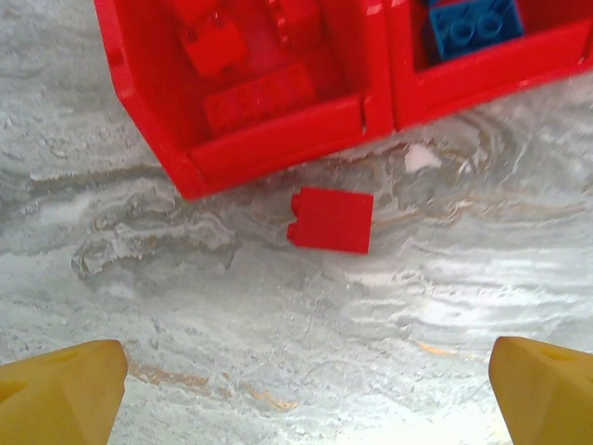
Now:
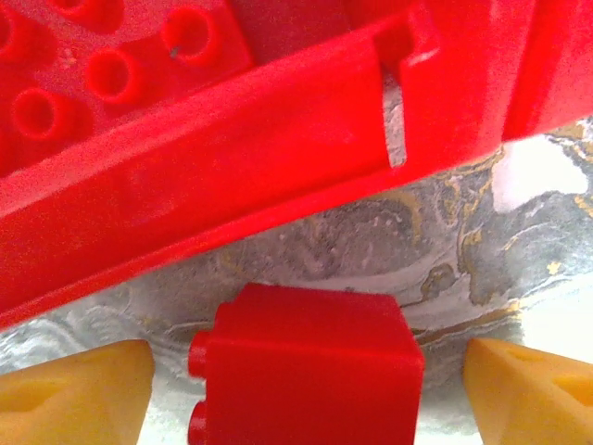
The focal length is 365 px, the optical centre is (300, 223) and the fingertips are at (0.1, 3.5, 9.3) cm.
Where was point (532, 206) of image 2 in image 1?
[420, 171]
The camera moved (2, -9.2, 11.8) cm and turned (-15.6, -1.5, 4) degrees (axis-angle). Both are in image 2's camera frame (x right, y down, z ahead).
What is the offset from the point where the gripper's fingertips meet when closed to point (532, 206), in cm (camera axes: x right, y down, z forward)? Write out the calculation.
In image 1: (420, 171)
Lens distortion: small
Corrected for the turn = (420, 171) rotated by (15.6, 1.5, -4) degrees = (433, 52)
Disparity in y = 52 - 206 = -154 px
Pixels from centre = 52 - 223 = -171 px
Depth = (focal length * move down - pixels from centre * move ahead) / disparity = (365 * (-9.2) - (-171) * 11.8) / (-154) = (-3358 - (-2017.8)) / (-154) = -1340.2 / (-154) = 8.7 cm
Right of the camera = (x - centre x) * depth / focal length = (532 - 300) * 8.7 / 365 = 5.5 cm
Down from the camera = (y - centre y) * depth / focal length = (206 - 223) * 8.7 / 365 = -0.4 cm
Offset = (right, down, depth) - fingertips = (5.5, -0.4, 8.7) - (0.1, 3.5, 9.3) = (5.4, -3.9, -0.6) cm
If I closed now, would that point be between the fingertips? no
